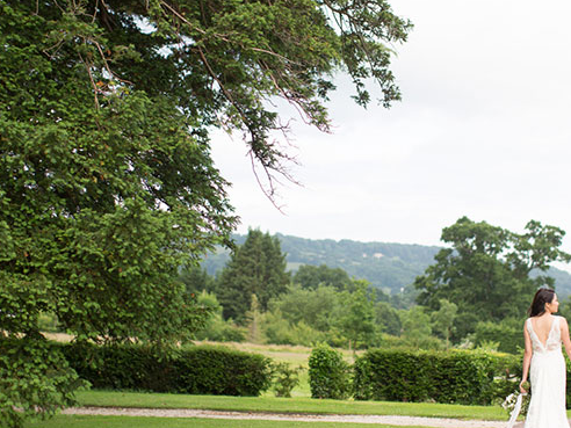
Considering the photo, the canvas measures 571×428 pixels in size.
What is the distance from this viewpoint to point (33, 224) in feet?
28.8

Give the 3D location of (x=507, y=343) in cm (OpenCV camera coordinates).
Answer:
(1769, 1037, 5339)

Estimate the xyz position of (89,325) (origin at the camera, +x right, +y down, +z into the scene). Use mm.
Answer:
(-2398, 1378, 8794)

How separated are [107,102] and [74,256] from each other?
2.14 m

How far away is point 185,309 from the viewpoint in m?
9.51

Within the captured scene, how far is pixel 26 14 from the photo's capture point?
971cm

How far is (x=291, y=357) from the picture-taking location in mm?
44631

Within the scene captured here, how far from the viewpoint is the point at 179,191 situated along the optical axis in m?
11.5

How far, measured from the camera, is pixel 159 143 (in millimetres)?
9447

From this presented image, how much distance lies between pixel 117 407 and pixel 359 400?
7788 mm

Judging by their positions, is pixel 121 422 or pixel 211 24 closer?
pixel 211 24

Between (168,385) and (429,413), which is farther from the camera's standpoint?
(168,385)

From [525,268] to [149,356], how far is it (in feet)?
166

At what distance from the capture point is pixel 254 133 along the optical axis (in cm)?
1163

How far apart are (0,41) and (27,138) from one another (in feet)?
4.73

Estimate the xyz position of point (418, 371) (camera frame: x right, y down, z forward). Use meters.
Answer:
(4.12, 4.89, 21.03)

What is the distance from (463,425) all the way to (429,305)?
51.3 meters

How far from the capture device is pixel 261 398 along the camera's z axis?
65.8ft

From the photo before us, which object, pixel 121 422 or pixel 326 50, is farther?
pixel 121 422

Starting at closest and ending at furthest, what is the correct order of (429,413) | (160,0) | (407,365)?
(160,0), (429,413), (407,365)

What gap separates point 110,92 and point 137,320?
314cm

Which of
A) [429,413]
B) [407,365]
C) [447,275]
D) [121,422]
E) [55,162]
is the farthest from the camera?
[447,275]

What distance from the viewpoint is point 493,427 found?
14125mm
